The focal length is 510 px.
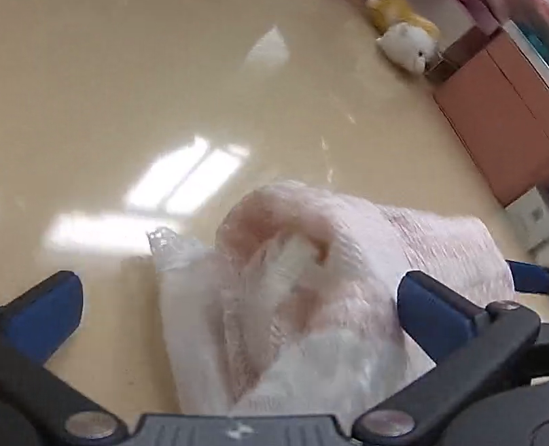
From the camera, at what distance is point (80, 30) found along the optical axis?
0.26 m

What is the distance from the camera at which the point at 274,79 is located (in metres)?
0.38

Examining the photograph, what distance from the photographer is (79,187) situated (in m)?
0.20

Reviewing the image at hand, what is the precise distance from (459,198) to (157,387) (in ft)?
1.28

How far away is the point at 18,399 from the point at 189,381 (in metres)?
0.09

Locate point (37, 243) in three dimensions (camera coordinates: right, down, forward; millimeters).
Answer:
(-85, 9, 170)

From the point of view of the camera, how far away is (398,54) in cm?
56.9

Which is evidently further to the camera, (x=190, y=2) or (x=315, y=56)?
(x=315, y=56)

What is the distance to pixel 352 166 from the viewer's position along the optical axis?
0.37 m

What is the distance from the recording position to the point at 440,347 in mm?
114

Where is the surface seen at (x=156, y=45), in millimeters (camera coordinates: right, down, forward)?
(-75, -111, 304)

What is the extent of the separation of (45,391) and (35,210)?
0.408 ft

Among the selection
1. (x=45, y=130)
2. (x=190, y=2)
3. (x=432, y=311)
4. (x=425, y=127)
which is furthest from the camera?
(x=425, y=127)

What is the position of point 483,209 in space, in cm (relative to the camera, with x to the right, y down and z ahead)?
(21.9, -1.0, 50.7)

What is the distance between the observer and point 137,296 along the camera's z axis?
0.18 meters

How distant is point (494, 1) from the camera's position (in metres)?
0.57

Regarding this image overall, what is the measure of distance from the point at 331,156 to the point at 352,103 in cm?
11.8

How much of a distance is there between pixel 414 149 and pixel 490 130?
15.7cm

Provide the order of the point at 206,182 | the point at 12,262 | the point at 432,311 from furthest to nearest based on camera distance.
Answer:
the point at 206,182 > the point at 12,262 > the point at 432,311

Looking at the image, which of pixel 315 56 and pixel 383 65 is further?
pixel 383 65

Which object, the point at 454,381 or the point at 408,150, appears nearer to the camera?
the point at 454,381

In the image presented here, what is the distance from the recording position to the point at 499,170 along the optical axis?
22.06 inches

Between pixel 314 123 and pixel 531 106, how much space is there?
319mm
